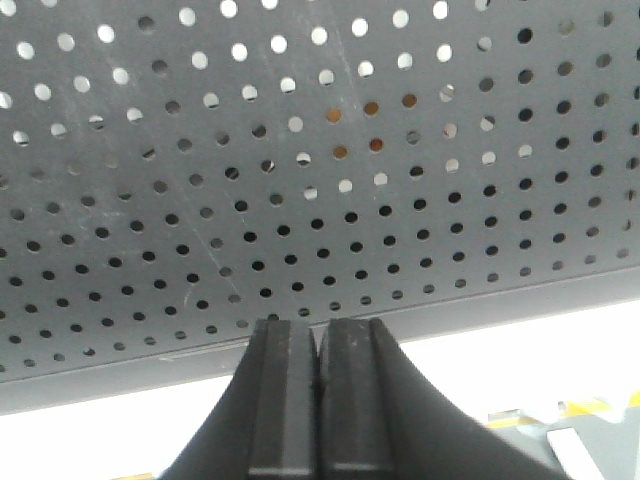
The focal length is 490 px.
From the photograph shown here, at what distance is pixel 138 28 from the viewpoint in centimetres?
18.9

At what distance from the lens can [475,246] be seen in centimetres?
23.9

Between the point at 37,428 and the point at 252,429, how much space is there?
24.8cm

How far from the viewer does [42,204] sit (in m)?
0.218

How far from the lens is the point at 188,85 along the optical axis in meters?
0.199

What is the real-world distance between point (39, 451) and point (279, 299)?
0.149 m

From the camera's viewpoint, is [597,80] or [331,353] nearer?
[331,353]

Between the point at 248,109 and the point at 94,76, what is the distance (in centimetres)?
6.0

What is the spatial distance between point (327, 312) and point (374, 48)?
128 millimetres

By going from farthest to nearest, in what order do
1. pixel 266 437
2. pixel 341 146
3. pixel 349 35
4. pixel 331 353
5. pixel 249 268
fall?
pixel 249 268
pixel 341 146
pixel 349 35
pixel 331 353
pixel 266 437

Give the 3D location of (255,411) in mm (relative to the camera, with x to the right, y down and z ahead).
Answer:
(-10, 30, 79)

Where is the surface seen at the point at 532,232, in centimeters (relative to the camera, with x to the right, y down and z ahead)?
(10.2, 0.4, 23.8)

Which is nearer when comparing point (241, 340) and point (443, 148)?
point (443, 148)

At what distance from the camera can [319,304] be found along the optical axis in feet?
0.817

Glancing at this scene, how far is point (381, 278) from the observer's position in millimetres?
244

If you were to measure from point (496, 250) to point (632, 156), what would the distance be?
0.071m

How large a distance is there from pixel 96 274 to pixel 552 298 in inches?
8.88

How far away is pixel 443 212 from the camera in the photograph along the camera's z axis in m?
0.230

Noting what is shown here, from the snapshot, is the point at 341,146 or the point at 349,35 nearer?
the point at 349,35

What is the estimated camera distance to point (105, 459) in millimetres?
255

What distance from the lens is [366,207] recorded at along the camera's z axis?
0.742 ft

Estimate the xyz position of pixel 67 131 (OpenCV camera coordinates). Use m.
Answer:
(-0.103, -0.038, 0.204)

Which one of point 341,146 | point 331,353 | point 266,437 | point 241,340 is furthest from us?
point 241,340
